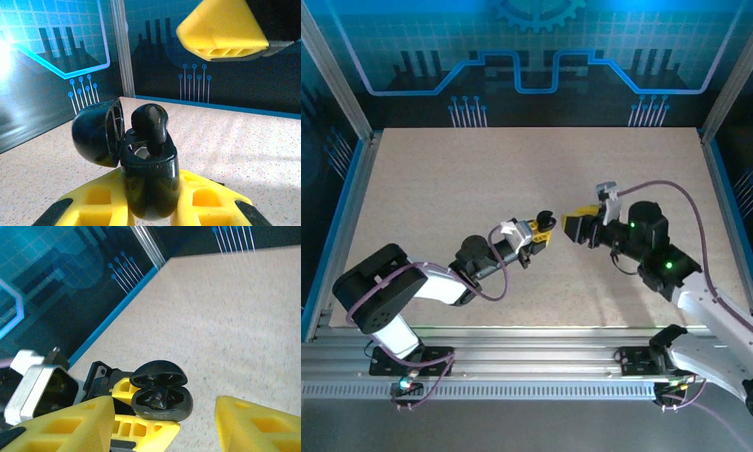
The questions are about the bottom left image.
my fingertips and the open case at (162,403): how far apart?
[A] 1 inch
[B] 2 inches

B

